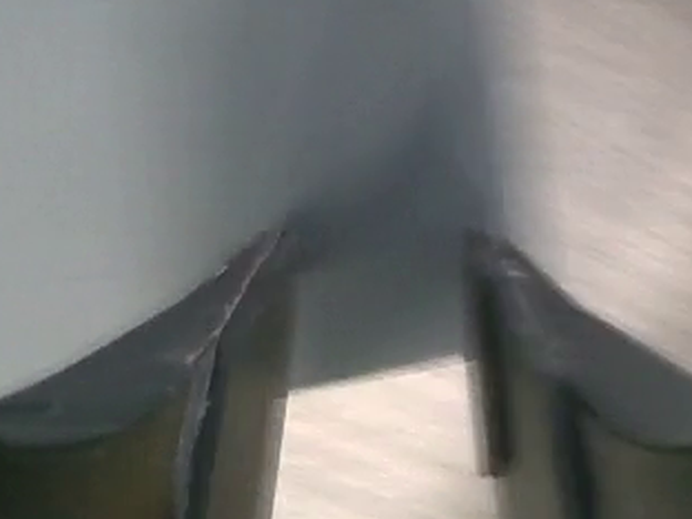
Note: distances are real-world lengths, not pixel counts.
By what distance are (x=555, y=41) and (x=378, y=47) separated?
0.051 m

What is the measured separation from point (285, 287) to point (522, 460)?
50 millimetres

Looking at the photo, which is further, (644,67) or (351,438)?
(351,438)

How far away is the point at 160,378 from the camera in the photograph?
8.6cm

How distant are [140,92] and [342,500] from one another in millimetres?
120

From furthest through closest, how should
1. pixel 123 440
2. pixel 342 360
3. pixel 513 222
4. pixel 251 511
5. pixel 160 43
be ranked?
pixel 513 222, pixel 342 360, pixel 160 43, pixel 251 511, pixel 123 440

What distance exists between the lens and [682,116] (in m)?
0.197

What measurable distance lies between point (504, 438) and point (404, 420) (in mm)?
108

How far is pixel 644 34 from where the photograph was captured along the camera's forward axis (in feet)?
0.624

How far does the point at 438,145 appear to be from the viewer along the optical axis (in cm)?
17.1

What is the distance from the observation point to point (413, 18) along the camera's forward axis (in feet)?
0.522

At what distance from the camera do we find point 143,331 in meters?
0.102

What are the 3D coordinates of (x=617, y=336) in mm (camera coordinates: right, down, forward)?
(31, 9, 99)

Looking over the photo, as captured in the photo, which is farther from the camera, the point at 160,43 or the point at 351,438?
the point at 351,438

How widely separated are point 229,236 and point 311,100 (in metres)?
0.030

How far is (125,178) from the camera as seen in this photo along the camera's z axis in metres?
0.160

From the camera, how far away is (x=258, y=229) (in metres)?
0.167

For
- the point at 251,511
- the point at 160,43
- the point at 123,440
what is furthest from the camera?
the point at 160,43

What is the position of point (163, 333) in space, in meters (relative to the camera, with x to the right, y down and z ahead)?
(-0.020, 0.008, 0.100)

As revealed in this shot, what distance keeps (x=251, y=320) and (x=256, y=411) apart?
0.042 ft

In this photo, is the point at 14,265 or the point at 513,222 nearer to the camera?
the point at 14,265

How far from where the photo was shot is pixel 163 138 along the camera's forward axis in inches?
6.23

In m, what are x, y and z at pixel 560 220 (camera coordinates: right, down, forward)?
(0.051, -0.009, 0.204)
